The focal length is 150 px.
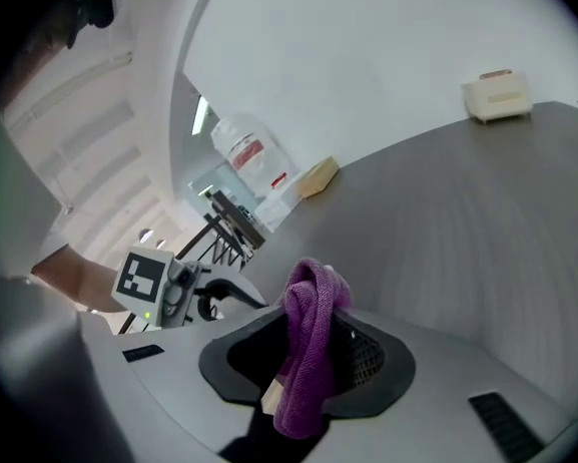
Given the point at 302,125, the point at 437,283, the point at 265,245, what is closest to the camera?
the point at 437,283

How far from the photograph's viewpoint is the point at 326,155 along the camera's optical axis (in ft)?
2.31

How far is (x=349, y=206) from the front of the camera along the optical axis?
356 mm

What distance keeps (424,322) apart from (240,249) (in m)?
2.28

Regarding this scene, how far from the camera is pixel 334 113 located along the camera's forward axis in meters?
0.54

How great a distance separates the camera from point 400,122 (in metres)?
0.42

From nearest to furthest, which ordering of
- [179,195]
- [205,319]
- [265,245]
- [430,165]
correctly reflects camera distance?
[205,319] → [430,165] → [265,245] → [179,195]

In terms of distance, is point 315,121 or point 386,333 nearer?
point 386,333

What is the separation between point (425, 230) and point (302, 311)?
0.20m

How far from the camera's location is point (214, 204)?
1.92 m

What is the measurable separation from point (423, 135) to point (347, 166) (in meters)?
0.36

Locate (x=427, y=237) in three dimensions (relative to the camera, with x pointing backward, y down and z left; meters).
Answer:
(-0.150, 0.007, -0.179)

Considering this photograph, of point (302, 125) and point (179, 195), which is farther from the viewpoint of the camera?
point (179, 195)

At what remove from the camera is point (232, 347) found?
0.186 feet

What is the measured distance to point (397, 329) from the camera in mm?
57

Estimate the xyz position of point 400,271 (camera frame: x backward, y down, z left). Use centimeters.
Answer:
(-14.9, 4.8, -13.2)

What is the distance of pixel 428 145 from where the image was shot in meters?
0.30

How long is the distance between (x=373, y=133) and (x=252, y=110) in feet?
2.15

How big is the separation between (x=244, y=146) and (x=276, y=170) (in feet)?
0.65

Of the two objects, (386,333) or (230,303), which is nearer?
(386,333)

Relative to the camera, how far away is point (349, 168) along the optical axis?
1.981 feet

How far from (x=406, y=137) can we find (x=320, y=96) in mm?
406

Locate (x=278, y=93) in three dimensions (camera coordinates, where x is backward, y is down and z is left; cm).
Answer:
(-59.2, -67.4, 6.6)
